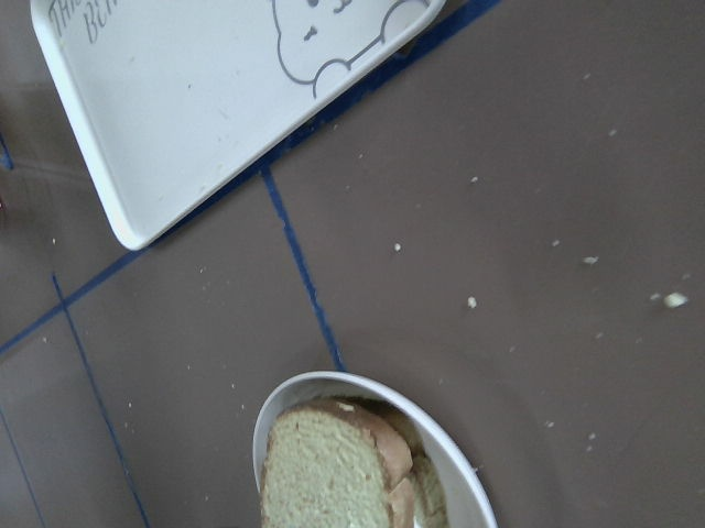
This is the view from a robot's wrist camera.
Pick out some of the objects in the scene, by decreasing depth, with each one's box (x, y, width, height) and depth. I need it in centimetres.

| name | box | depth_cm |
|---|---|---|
| white tray | [31, 0, 413, 249] | 41.0 |
| bread slice | [350, 398, 99, 130] | 30.6 |
| white bowl | [253, 372, 244, 156] | 30.5 |
| bread slice | [261, 399, 153, 129] | 30.0 |
| bread crumb | [663, 292, 25, 17] | 22.4 |

